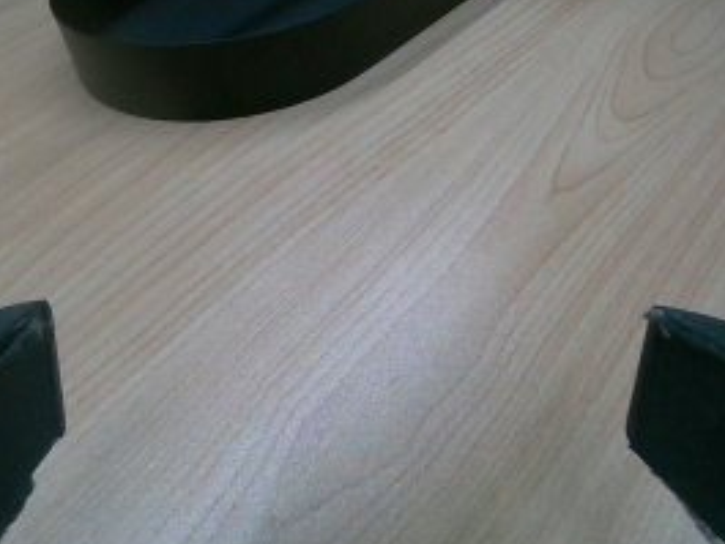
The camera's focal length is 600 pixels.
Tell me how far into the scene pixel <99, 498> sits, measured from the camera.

about 4.9 in

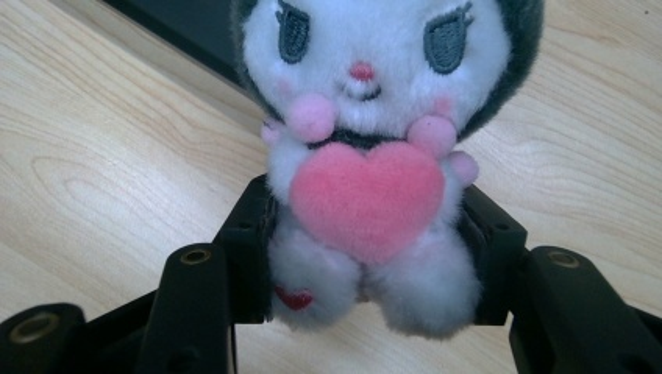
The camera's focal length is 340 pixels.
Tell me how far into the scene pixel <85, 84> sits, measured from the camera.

about 7.3 in

